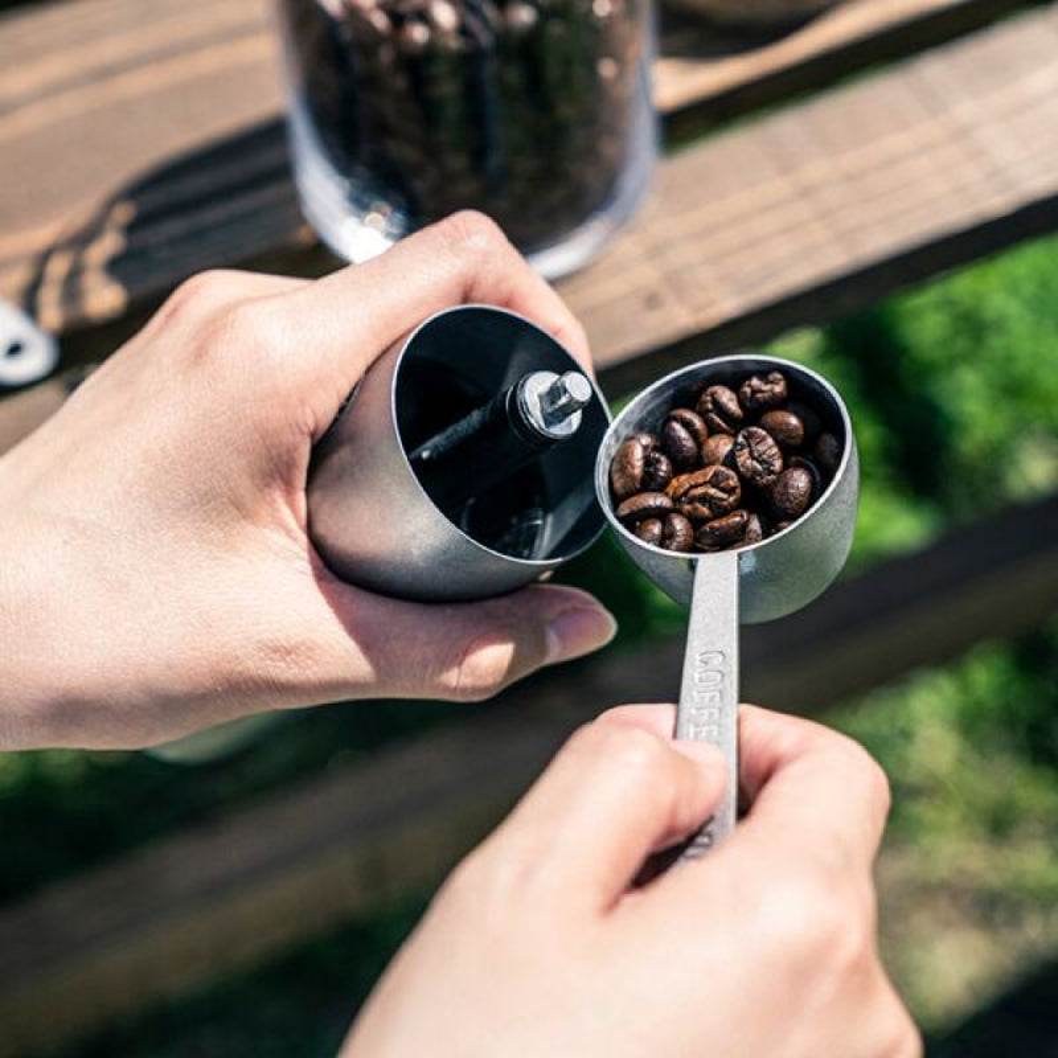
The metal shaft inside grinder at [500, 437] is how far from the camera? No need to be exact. around 0.48 m
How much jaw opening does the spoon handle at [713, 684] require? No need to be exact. around 0.01 m
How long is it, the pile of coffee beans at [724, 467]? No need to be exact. around 0.04 m
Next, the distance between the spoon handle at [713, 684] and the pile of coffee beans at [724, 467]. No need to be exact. around 0.06 m
